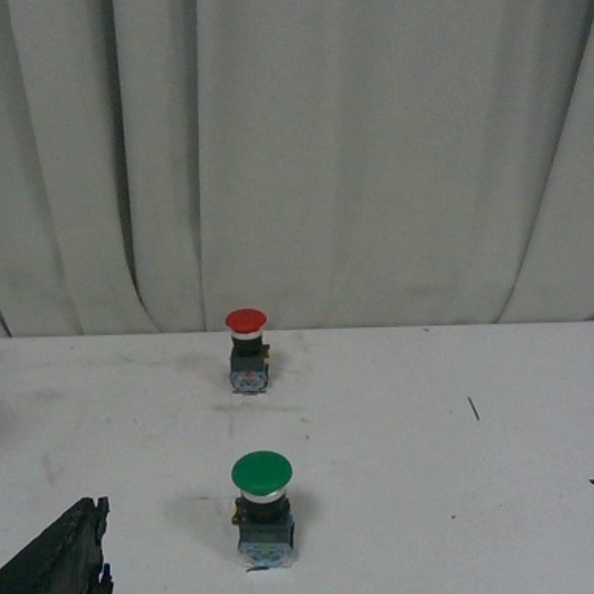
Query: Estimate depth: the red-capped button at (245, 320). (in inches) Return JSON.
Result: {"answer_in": 22.4}
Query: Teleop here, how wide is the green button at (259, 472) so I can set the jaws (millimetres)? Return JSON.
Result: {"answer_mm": 37}
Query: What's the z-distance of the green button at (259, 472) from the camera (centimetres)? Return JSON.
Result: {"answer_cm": 38.4}
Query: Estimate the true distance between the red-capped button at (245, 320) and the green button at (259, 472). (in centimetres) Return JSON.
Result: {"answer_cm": 21.3}
